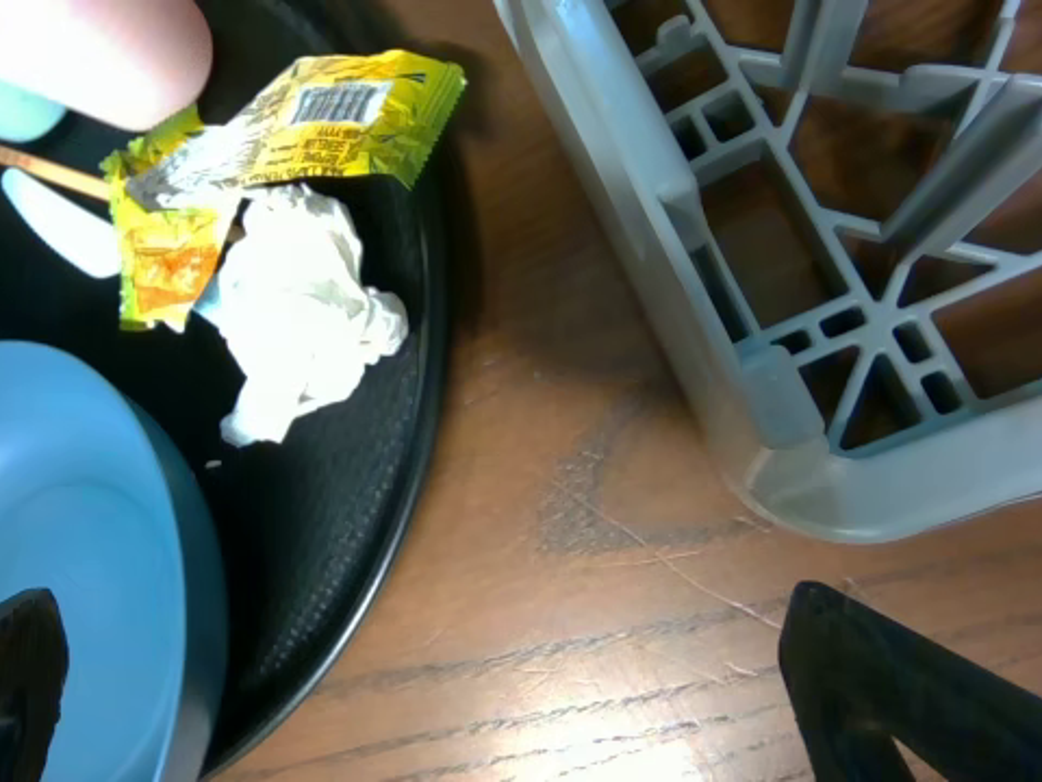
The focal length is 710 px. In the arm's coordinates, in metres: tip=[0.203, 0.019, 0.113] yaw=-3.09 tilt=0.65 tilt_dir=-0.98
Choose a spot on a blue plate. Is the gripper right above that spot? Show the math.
Blue plate: pixel (3, 487)
Spot straight below the gripper: (576, 550)
Gap right in the picture ≈ -0.223 m
Gap up in the picture ≈ 0.016 m
Picture right, in the arm's axes = (cos(yaw), sin(yaw)) = (cos(-3.09), sin(-3.09)) = (-0.999, -0.052)
Picture up, in the arm's axes = (-sin(yaw), cos(yaw)) = (0.052, -0.999)
Move = gap right × picture right + gap up × picture up = -0.223 × (-0.999, -0.052) + 0.016 × (0.052, -0.999) = (0.224, -0.004) m
Goal = tip + move = (0.203, 0.019) + (0.224, -0.004) = (0.427, 0.015) m
Length of the move = √(0.224² + (-0.004)²) = 0.224 m
Lined up (within 0.02 m)? 0.224 ≥ 0.02, so no
